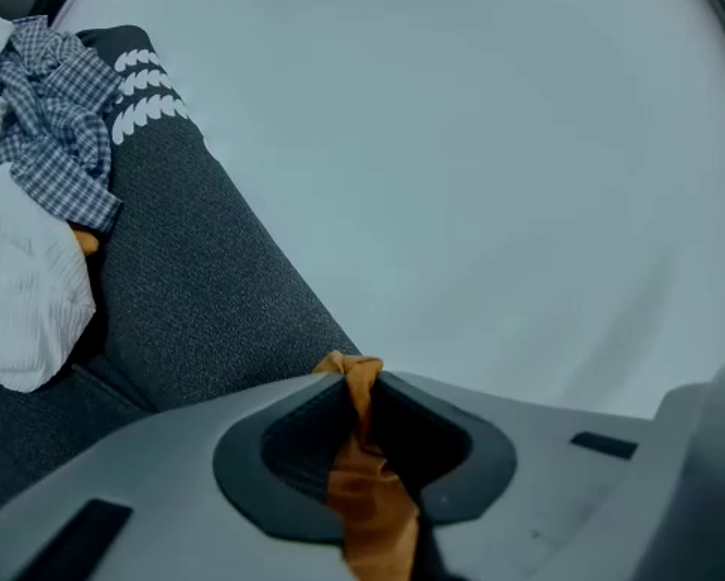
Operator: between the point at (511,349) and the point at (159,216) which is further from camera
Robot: point at (511,349)
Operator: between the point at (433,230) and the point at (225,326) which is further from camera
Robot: point at (433,230)
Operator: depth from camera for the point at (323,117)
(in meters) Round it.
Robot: 0.22
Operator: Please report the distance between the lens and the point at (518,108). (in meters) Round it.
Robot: 0.20
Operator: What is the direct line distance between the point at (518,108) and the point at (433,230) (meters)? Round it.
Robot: 0.20
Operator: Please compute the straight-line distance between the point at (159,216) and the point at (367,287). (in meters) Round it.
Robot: 0.25
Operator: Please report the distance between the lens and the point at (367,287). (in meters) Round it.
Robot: 0.28
